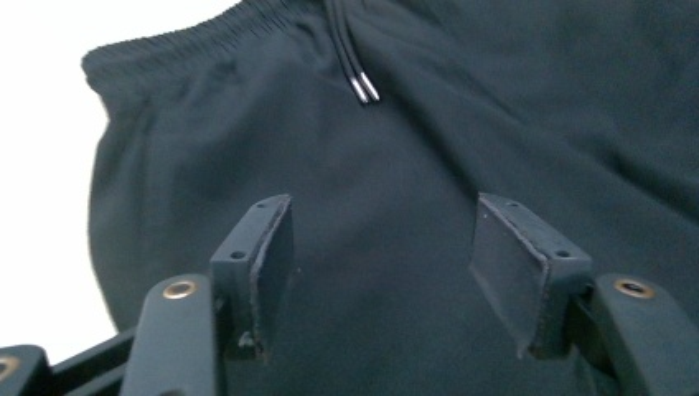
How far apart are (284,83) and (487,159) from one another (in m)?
0.14

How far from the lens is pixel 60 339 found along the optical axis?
0.510 feet

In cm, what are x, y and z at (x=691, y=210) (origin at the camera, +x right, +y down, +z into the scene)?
(19.5, 0.7, 20.3)

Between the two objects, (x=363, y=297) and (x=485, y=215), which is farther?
(x=363, y=297)

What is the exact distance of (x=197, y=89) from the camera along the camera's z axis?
0.23 metres

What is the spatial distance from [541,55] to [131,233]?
0.29m

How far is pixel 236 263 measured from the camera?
7.0 cm

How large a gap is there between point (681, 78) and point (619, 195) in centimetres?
12.3

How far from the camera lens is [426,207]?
0.20m

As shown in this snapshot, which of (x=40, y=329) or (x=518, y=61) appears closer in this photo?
(x=40, y=329)

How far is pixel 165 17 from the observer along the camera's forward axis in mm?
276

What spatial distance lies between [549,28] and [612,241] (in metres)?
0.17

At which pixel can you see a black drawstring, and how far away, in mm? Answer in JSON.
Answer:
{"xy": [351, 61], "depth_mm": 250}

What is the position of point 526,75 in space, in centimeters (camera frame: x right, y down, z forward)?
(12.5, -8.7, 25.2)

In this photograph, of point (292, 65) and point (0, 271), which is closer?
point (0, 271)

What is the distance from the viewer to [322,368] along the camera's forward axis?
0.530ft

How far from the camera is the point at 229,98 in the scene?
0.753 feet

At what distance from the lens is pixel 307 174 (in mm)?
208
